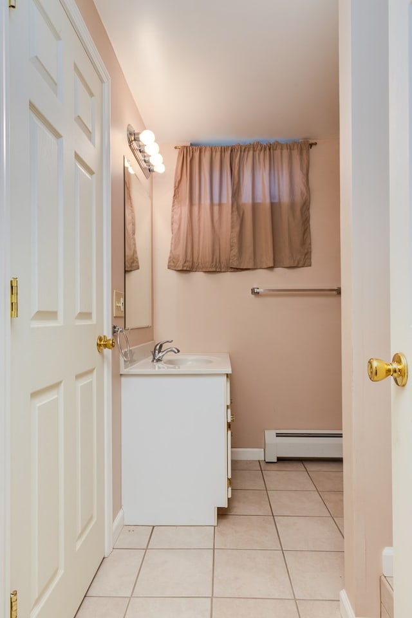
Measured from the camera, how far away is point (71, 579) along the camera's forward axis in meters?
1.35

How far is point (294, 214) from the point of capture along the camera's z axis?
2992mm

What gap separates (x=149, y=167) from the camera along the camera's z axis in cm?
270

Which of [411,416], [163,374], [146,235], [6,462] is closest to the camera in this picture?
[411,416]

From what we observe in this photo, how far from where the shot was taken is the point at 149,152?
2480mm

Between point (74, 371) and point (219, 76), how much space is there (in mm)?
1754

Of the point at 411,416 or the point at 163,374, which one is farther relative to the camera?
the point at 163,374

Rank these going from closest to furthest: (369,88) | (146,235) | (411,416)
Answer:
(411,416) → (369,88) → (146,235)

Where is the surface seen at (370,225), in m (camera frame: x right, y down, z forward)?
(0.53, -0.27, 1.32)

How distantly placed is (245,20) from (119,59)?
667mm

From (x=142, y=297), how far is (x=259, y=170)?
127 cm

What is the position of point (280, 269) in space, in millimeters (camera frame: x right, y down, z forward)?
(551, -294, 3039)

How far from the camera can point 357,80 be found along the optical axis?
4.32 feet

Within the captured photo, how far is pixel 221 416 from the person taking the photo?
2.05 metres

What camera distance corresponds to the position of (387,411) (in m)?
1.30

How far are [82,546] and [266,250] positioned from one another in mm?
2169

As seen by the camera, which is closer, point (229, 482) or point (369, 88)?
point (369, 88)

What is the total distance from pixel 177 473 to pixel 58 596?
0.86m

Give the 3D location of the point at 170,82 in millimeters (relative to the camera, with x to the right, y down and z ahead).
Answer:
(-197, -1253, 2264)

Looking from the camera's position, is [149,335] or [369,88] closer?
[369,88]

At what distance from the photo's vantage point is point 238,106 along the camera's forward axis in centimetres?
253

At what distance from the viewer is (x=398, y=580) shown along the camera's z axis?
71 cm

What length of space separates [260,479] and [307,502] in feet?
1.38
